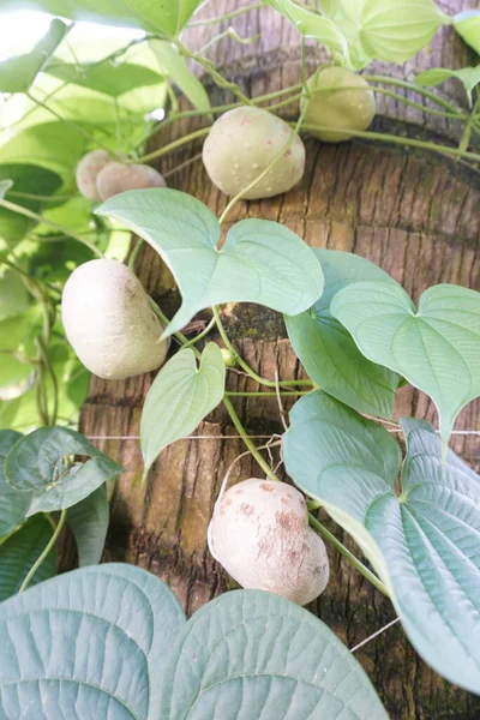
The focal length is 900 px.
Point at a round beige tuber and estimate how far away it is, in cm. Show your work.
Pixel: (269, 540)
Endpoints: (226, 492), (317, 595)
Size in pixels = sqrt((317 - 226)**2 + (595 - 492)**2) = 137 px
Real size ~ 7.9 cm
Depth = focal length * real size / size in pixels = 900 * 7.9 / 137 = 51.9 cm
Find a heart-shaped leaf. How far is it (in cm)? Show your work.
Pixel: (225, 268)
Endpoints: (102, 205), (318, 297)
Size in pixels = sqrt((318 - 102)**2 + (297 - 205)**2) = 235 px
Real size ~ 12.9 cm
Depth = focal length * real size / size in pixels = 900 * 12.9 / 235 = 49.4 cm
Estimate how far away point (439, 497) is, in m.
0.51
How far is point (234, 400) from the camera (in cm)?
63.4
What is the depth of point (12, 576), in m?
0.63
